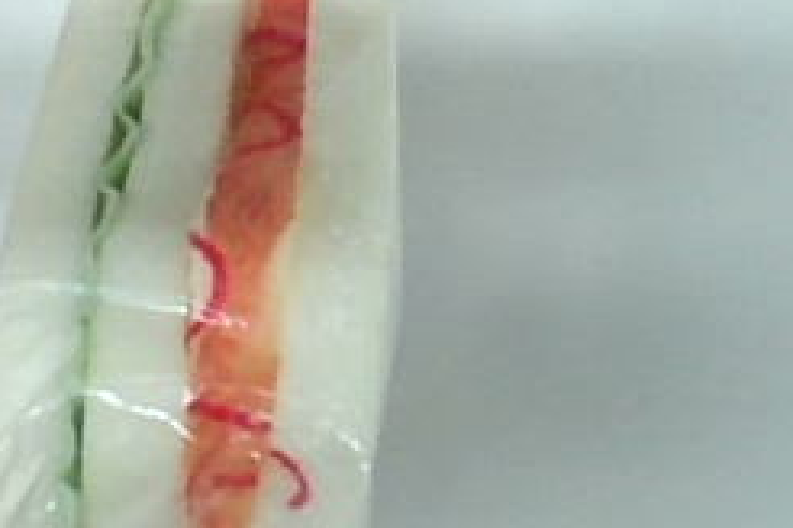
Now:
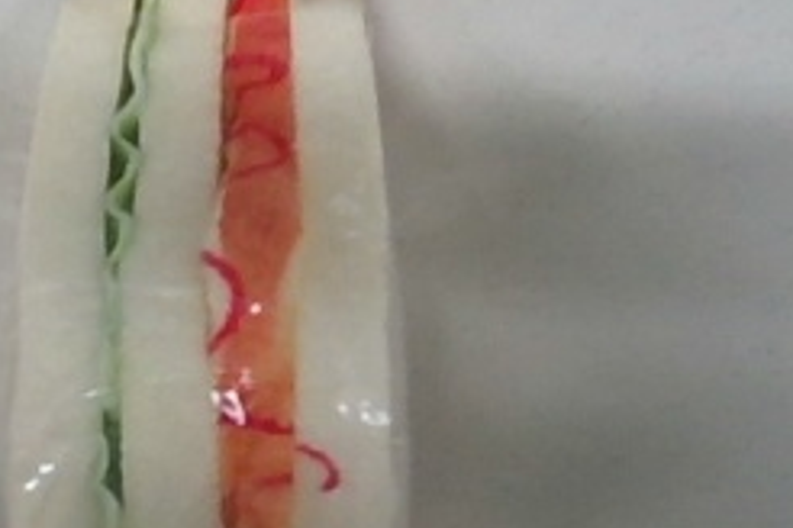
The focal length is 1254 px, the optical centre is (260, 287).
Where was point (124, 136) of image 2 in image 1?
moved
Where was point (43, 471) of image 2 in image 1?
moved
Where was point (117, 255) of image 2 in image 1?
moved
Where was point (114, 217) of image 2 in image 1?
moved
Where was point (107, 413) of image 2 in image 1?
moved
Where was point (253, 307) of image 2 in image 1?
moved
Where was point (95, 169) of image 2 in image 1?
moved
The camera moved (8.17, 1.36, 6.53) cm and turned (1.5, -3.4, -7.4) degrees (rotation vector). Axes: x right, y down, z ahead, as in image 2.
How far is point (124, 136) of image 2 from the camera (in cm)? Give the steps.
In image 1: it moved, so can't triangulate
Depth: about 16.6 cm
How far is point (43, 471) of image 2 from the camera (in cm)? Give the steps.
In image 1: it moved, so can't triangulate
Depth: about 14.1 cm
